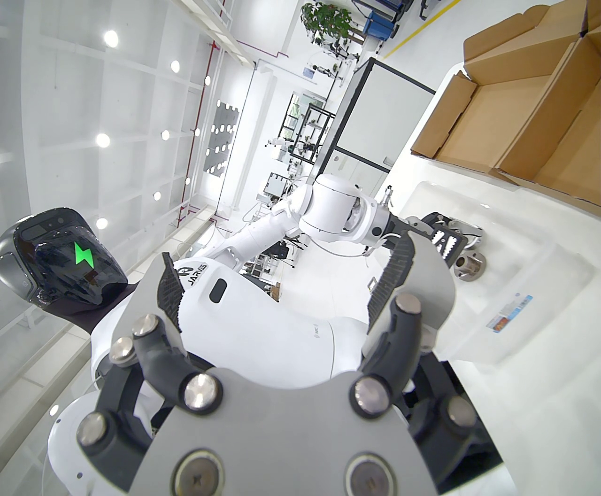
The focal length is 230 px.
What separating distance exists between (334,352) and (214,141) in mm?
6822

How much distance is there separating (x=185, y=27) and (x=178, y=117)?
1740 mm

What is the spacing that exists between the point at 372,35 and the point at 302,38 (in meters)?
2.119

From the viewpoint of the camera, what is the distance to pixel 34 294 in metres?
0.400

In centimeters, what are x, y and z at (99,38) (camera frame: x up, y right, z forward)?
(282.3, -258.9, 286.1)

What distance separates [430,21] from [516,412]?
403.1cm

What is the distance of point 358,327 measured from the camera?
0.516m

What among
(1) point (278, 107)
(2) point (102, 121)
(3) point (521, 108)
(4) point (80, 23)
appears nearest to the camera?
(3) point (521, 108)

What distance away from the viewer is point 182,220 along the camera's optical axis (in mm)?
6706

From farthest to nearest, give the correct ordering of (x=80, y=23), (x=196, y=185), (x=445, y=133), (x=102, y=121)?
(x=196, y=185), (x=102, y=121), (x=80, y=23), (x=445, y=133)

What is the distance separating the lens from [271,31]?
5.291 m

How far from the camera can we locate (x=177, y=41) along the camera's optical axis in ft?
13.804

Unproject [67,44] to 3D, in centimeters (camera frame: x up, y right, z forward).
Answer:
(244.4, -270.2, 249.7)

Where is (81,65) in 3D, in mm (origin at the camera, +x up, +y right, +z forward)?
(2376, -2759, 2818)

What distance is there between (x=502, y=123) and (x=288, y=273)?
16.430 ft

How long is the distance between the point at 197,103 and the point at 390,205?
6468 mm

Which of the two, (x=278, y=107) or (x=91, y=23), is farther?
(x=278, y=107)

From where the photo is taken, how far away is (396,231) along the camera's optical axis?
351 mm

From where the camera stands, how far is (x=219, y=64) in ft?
18.356

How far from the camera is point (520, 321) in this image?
0.839 ft

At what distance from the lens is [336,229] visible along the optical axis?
0.372m

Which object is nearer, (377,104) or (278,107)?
(377,104)
